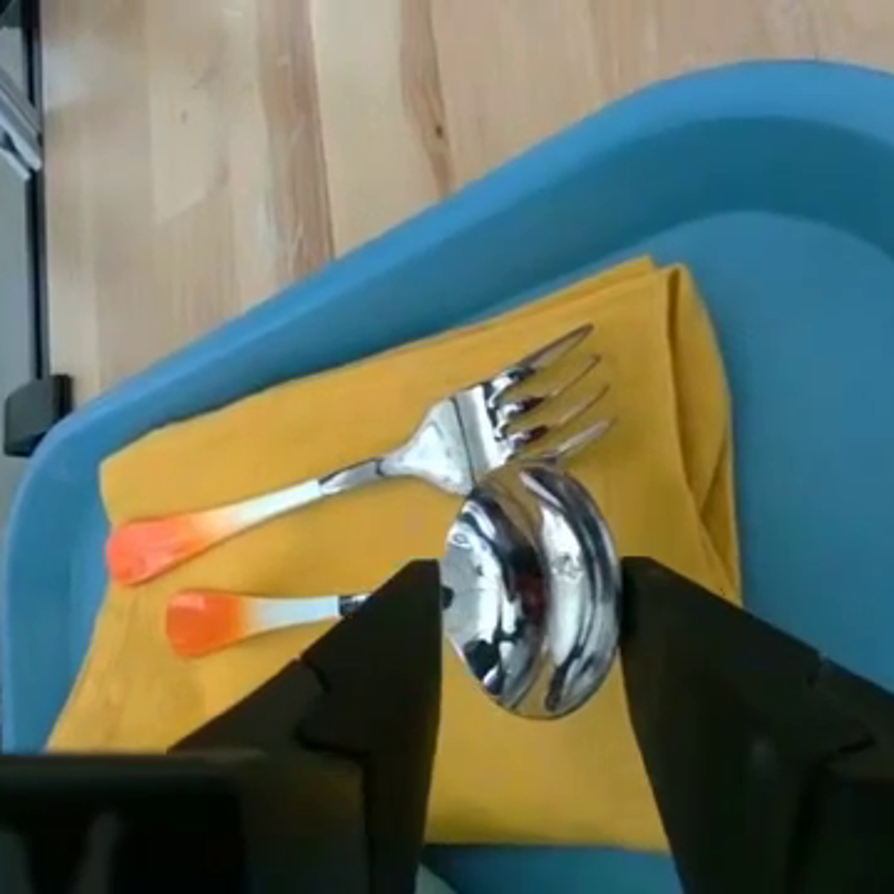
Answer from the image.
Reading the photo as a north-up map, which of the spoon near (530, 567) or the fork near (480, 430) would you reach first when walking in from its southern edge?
the spoon
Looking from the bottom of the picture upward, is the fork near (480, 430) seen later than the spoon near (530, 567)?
yes
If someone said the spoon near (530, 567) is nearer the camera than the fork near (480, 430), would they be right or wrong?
right
